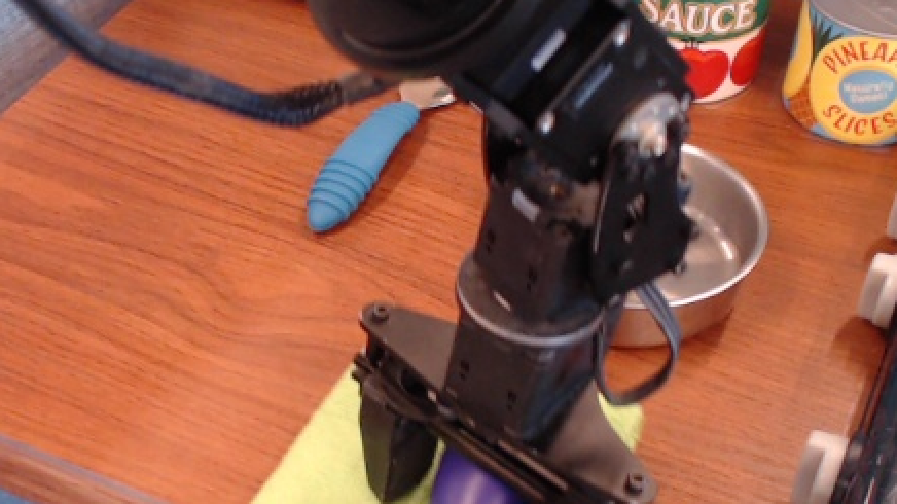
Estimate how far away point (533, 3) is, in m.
0.224
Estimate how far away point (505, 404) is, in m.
0.341
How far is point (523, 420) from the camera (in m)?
0.341
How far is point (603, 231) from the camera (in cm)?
28.3
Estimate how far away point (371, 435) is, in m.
0.387
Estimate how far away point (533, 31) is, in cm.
23.0
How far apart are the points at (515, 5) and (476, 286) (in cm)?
13.1
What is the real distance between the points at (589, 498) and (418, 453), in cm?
8.0
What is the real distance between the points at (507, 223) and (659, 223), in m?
0.037
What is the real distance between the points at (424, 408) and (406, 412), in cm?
0.6
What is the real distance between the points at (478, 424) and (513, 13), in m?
0.170
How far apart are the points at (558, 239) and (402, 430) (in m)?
0.117
